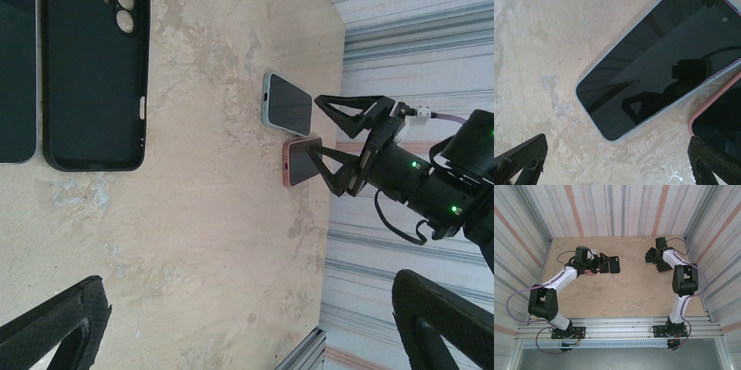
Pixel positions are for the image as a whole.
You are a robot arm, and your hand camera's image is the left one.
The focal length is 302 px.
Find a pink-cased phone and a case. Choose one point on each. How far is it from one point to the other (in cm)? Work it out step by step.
Pink-cased phone: pixel (302, 161), depth ≈ 52.4 cm
Case: pixel (96, 81), depth ≈ 21.7 cm
Offset in the image plane ≈ 21.3 cm
Depth offset = 52.4 - 21.7 = 30.7 cm
Total distance = √(offset in the image plane² + depth offset²) = √(21.3² + 30.7²) = 37.4 cm
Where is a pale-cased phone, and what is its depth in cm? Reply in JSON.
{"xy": [287, 101], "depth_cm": 45.6}
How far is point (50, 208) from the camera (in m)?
0.202
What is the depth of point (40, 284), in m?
0.200
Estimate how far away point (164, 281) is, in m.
0.294
